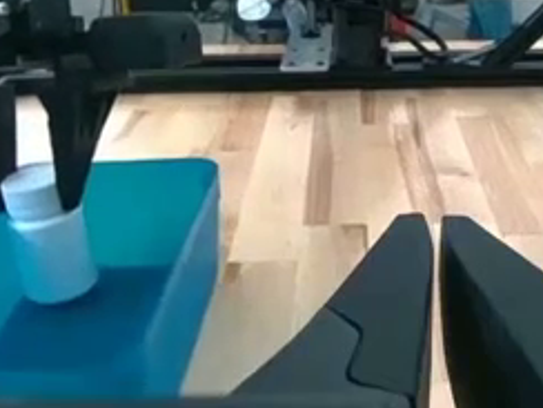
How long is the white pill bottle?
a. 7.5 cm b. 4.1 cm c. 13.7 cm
a
